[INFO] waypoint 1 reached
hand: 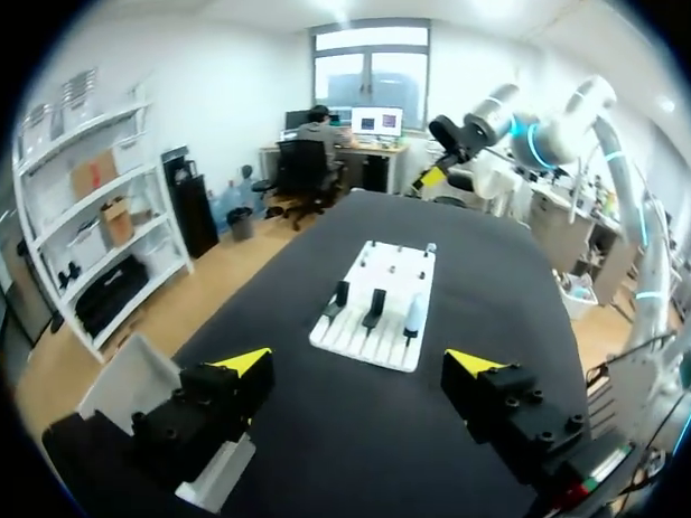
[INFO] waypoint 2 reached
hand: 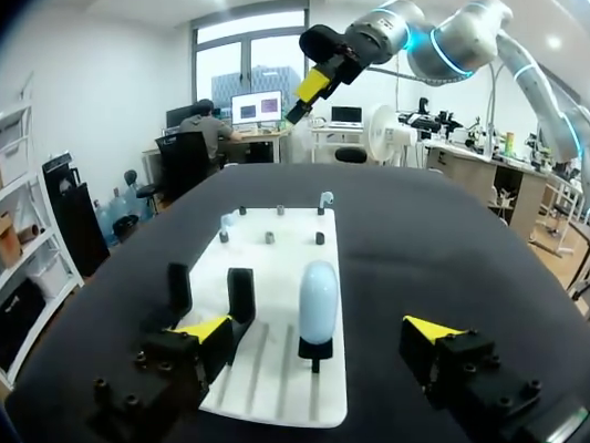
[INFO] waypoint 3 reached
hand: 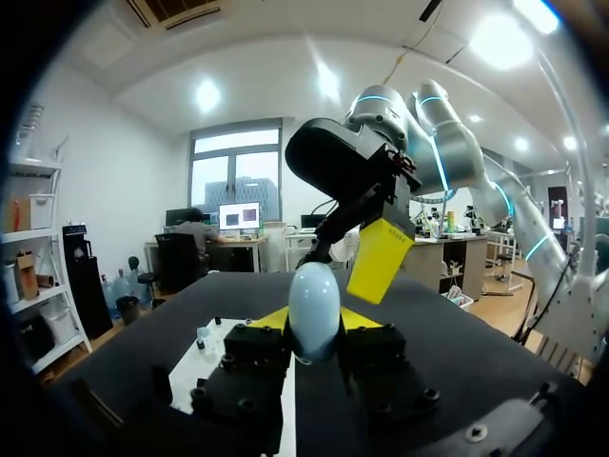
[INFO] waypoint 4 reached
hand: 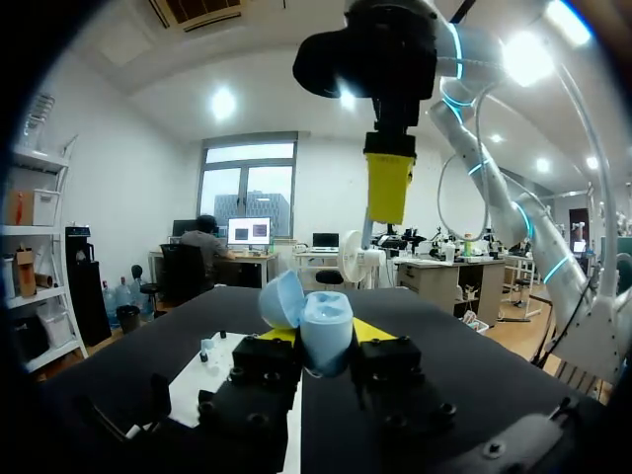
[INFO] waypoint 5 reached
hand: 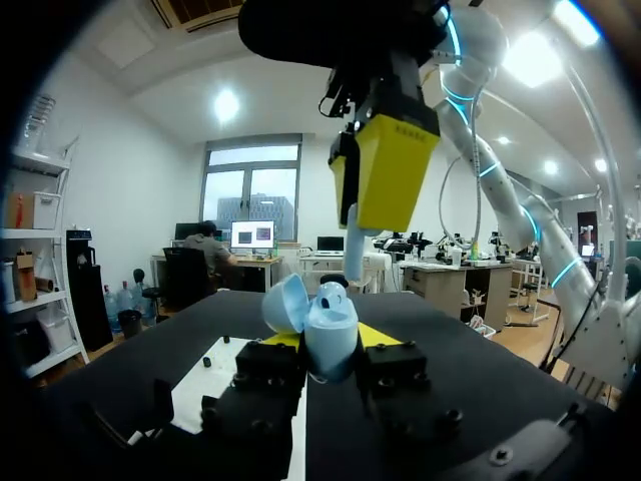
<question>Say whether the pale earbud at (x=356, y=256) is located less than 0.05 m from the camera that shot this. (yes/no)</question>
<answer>no</answer>
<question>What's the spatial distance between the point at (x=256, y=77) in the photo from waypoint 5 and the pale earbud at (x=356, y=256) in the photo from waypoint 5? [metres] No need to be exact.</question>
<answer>2.2</answer>
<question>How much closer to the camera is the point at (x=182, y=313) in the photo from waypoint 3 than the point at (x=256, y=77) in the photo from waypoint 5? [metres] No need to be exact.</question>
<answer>1.1</answer>
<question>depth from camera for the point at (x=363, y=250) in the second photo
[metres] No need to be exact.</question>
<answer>0.3</answer>
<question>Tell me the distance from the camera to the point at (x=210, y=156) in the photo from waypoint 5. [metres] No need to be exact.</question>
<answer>2.8</answer>
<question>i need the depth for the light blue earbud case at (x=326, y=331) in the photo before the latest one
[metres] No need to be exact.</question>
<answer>0.1</answer>
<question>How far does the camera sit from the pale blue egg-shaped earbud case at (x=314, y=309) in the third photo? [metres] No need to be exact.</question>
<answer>0.1</answer>
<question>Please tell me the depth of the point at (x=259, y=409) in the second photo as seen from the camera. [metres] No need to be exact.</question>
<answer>0.1</answer>
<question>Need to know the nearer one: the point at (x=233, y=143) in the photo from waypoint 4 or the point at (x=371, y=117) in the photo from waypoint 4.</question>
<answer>point at (x=371, y=117) in the photo from waypoint 4</answer>
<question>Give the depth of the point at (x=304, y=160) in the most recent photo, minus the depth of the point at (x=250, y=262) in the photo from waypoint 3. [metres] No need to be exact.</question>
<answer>0.6</answer>
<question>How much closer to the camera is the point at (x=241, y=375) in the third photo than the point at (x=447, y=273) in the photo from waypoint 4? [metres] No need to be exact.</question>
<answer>1.3</answer>
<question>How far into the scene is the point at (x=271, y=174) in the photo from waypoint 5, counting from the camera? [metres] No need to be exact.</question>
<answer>2.9</answer>
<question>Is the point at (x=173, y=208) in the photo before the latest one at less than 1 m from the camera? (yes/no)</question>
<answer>no</answer>
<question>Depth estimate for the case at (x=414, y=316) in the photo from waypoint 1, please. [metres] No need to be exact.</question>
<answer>0.3</answer>
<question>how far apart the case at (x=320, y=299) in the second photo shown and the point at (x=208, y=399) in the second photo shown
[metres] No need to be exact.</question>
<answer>0.1</answer>
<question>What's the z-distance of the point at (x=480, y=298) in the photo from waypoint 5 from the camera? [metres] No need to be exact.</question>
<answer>1.4</answer>
